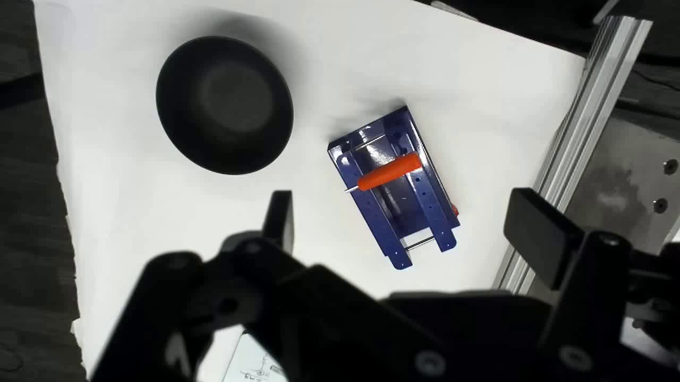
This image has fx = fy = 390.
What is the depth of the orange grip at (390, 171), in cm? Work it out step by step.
Actual size: about 9.2 cm
Opposite edges: (357, 186), (419, 158)
Apparent size = sqrt((419 - 357)^2 + (186 - 158)^2) = 68 px
Depth = focal length * actual size / apparent size = 390 * 9.2 / 68 = 52.8 cm
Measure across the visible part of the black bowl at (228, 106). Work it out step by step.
Actual size: about 18.9 cm
Opposite edges: (172, 53), (276, 157)
Apparent size = sqrt((276 - 172)^2 + (157 - 53)^2) = 147 px
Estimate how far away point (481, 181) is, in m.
0.584
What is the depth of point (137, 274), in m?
0.691
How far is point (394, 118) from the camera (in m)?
0.553
